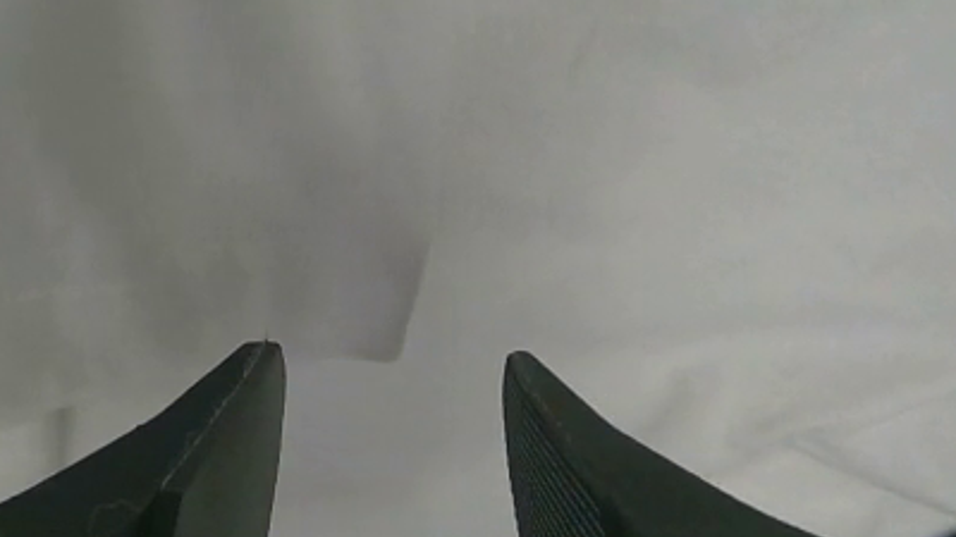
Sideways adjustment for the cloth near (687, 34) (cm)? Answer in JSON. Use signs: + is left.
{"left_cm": -5.1}
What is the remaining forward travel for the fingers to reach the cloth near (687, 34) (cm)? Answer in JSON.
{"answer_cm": 4.8}
